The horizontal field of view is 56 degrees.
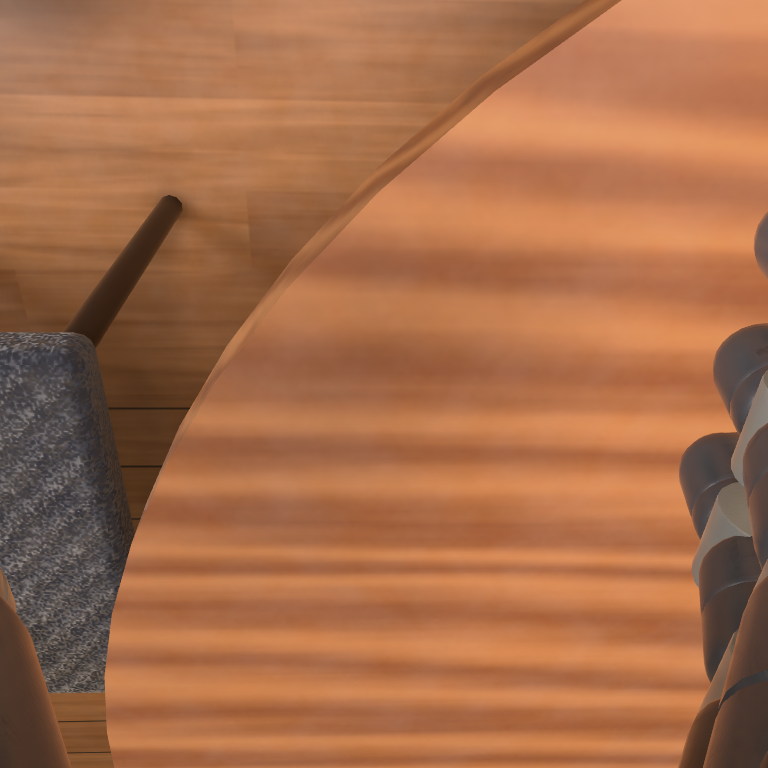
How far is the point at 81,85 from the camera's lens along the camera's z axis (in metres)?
0.989

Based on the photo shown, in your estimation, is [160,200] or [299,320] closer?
[299,320]

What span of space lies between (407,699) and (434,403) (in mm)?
251

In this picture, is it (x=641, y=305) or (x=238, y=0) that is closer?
(x=641, y=305)

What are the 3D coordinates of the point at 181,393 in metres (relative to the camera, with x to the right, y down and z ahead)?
(-0.355, 0.017, 1.257)

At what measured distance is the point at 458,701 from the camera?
51.3 centimetres

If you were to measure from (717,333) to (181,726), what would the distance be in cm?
44.3

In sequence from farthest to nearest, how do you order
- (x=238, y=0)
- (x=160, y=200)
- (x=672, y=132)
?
(x=160, y=200) > (x=238, y=0) > (x=672, y=132)

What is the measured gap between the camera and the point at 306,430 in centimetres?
38.4

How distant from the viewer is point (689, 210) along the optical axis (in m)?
0.327

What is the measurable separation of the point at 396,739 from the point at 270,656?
131 millimetres

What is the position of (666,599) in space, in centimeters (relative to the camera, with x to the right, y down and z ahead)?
(18.3, 13.9, 46.4)

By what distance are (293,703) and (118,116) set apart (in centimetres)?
84.6

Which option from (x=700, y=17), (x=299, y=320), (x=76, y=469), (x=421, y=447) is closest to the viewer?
(x=700, y=17)

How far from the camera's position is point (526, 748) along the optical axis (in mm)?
546

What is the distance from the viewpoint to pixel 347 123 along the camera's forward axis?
102.9 cm

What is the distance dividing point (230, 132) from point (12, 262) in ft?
1.340

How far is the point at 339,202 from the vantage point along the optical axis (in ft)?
3.572

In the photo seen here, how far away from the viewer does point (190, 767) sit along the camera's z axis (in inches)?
21.40

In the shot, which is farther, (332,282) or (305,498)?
(305,498)

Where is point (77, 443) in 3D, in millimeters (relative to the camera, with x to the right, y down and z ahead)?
(-287, 56, 673)

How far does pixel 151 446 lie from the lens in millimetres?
1314

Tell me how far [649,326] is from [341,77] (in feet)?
2.544
